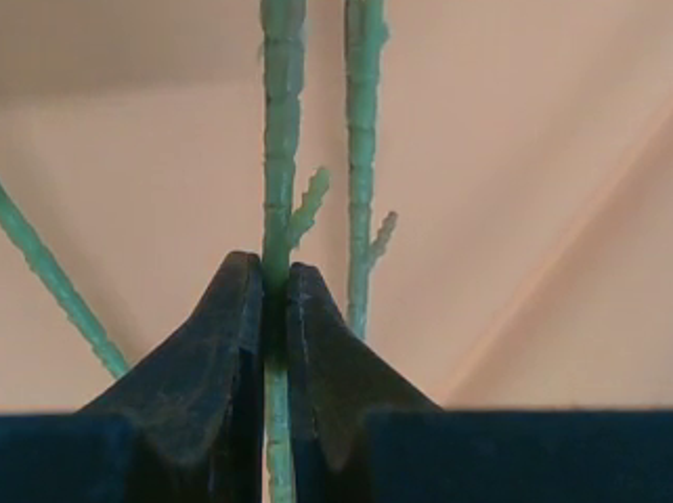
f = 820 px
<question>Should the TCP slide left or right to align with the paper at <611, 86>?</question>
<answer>Right for the paper at <611, 86>.</answer>
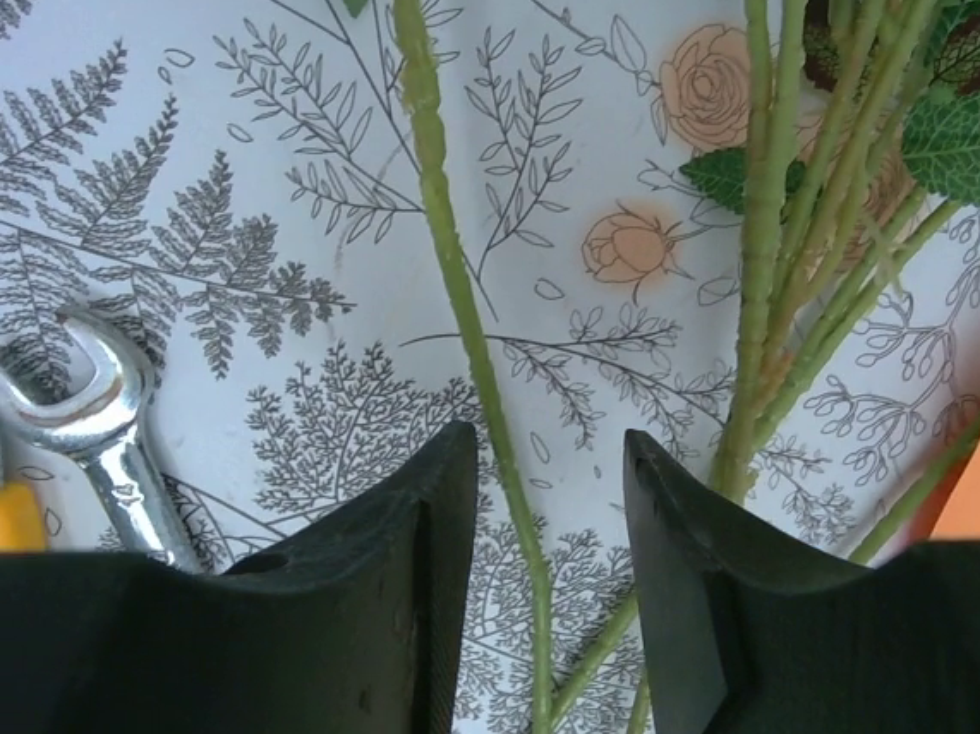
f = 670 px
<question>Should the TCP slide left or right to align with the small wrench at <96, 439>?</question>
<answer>Left for the small wrench at <96, 439>.</answer>
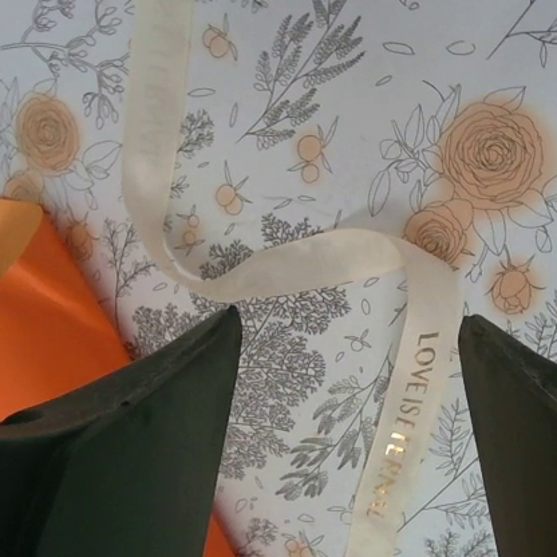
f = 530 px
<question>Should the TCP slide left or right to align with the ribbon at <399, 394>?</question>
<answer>Right for the ribbon at <399, 394>.</answer>
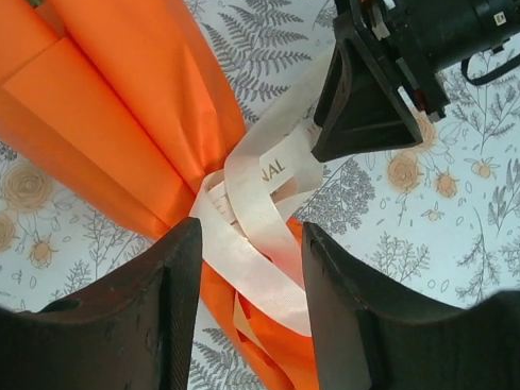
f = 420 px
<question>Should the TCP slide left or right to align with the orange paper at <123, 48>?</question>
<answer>Left for the orange paper at <123, 48>.</answer>
